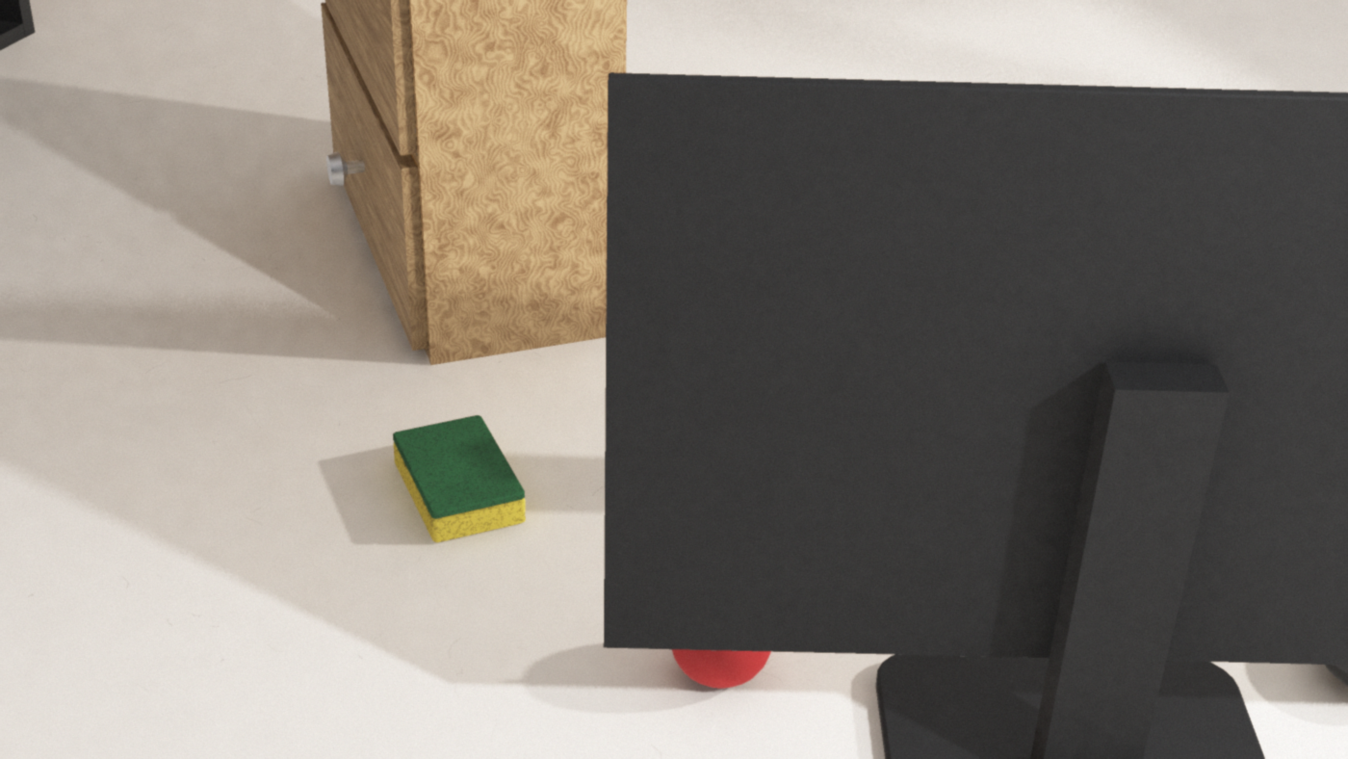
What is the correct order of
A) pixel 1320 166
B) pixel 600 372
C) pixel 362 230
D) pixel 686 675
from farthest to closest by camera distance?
pixel 362 230
pixel 600 372
pixel 686 675
pixel 1320 166

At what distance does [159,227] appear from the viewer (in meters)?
1.547

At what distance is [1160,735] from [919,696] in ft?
0.463

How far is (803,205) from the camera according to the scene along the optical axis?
83.9cm

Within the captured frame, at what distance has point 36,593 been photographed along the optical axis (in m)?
1.143

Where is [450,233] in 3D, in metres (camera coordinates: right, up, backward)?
(-0.165, 0.107, -1.322)

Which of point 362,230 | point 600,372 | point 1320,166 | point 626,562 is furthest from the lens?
point 362,230

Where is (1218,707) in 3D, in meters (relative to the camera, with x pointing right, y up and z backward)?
(0.324, -0.195, -1.071)

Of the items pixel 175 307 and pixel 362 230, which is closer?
pixel 175 307

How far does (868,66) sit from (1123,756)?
1.032 m

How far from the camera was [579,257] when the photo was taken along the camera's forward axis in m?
1.371

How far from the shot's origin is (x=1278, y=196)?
83.5 cm

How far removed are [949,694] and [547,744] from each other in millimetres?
241

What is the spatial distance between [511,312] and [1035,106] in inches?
25.13

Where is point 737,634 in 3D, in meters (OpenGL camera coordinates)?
(0.034, -0.139, -0.984)

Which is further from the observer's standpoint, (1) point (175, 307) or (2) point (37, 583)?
(1) point (175, 307)

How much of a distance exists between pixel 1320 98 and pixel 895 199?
19.4cm

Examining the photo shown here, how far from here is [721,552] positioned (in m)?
0.953

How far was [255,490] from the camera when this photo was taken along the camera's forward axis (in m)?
1.240

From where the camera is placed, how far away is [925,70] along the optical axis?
1.873 metres

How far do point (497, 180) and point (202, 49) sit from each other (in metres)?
0.692

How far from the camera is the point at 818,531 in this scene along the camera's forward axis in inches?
37.19

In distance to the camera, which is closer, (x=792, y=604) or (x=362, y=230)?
(x=792, y=604)
